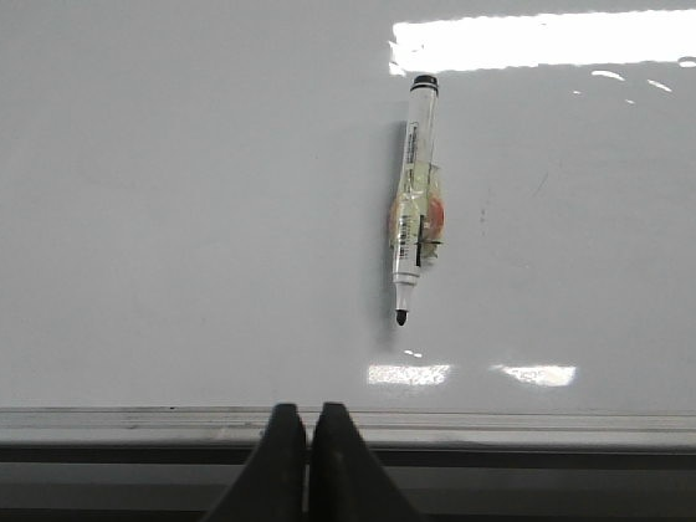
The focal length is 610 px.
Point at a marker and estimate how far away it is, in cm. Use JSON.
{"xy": [415, 216], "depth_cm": 32.0}
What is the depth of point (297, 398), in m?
0.32
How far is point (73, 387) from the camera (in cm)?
32.8
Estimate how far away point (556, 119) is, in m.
0.35
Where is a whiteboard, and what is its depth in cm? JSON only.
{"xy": [153, 183], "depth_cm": 35.3}
